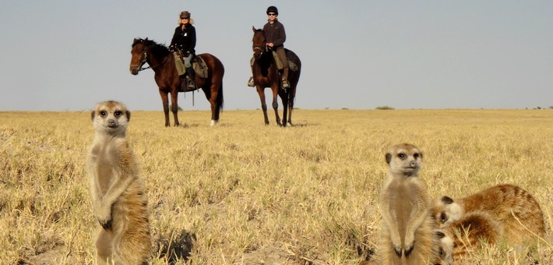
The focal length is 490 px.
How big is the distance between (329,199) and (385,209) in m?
2.42

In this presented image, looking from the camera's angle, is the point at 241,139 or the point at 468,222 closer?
the point at 468,222

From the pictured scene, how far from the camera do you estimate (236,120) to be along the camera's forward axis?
33125mm

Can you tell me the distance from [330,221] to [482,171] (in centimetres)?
463

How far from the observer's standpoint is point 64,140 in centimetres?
1188

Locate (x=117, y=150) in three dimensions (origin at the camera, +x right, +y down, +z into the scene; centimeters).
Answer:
(-120, 13, 369)

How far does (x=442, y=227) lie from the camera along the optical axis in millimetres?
4398

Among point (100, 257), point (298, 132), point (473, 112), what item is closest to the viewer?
point (100, 257)

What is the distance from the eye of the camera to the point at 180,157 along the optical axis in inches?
368

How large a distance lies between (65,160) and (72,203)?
248 centimetres

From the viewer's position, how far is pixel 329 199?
6.09 m

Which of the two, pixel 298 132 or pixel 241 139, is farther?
pixel 298 132

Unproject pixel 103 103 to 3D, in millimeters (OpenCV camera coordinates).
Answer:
(-1383, -233, 3900)

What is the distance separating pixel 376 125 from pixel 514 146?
1224 cm

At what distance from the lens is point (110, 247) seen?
11.9 ft

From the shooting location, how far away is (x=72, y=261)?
3994 mm

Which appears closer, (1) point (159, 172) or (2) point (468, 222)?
(2) point (468, 222)

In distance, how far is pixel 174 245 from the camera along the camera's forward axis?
443 centimetres

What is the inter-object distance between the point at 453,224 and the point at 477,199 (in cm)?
44

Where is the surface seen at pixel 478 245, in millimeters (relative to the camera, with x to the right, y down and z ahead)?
(1689, 947, 4086)

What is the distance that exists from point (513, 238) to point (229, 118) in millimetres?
35257

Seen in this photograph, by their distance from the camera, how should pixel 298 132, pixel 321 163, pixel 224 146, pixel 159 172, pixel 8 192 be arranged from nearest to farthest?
pixel 8 192, pixel 159 172, pixel 321 163, pixel 224 146, pixel 298 132

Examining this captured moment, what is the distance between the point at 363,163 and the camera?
9.31 meters
